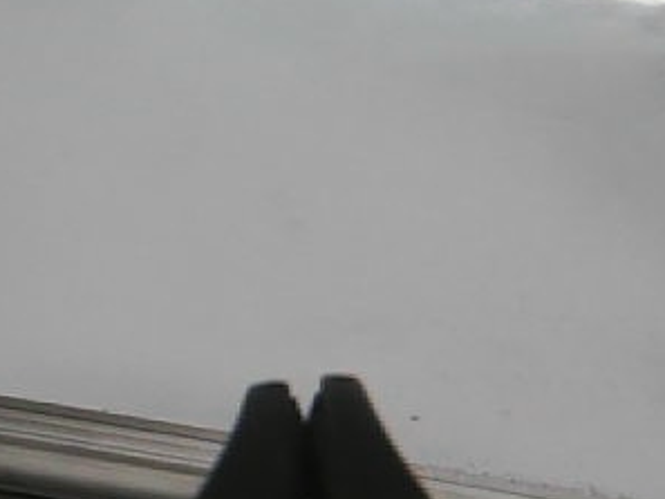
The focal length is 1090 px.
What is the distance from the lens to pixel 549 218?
29.8cm

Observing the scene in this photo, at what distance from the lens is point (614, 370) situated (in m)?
0.288

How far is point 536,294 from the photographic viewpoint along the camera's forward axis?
0.292m

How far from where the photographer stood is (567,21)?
0.313 metres

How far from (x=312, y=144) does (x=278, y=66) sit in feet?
0.083

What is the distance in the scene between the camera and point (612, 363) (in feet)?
0.946

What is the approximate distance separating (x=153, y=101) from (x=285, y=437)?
21.4 centimetres

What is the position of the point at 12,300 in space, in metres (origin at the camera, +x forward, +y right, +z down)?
(0.285, -0.083, 0.013)

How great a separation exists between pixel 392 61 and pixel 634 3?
73 mm

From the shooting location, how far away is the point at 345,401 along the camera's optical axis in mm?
107

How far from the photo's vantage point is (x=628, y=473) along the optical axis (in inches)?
11.05

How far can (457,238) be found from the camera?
295 millimetres

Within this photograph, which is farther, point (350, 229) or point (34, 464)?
point (350, 229)

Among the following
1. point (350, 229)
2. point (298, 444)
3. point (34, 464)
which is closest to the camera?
point (298, 444)

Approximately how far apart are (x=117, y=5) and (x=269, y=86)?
0.164ft

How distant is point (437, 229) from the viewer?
0.295 meters

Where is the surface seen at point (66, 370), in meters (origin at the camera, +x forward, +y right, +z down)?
(0.282, -0.068, 0.031)

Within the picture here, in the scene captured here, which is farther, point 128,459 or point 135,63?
point 135,63

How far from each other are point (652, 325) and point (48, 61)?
178mm

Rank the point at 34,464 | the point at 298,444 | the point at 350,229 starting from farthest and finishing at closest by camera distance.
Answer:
the point at 350,229
the point at 34,464
the point at 298,444

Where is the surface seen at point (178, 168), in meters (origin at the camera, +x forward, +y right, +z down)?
(0.296, -0.042, -0.022)

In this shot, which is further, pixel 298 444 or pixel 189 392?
pixel 189 392
